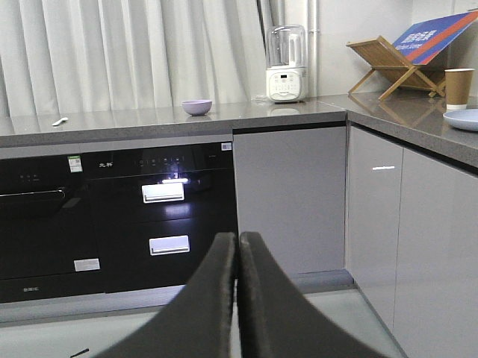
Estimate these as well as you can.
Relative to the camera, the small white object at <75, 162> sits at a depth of 144.7 centimeters.
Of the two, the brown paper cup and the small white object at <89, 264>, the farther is the small white object.
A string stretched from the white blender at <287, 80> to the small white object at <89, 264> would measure 119.7 centimeters.
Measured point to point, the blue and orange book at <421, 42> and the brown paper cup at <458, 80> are 57.7 centimeters apart.
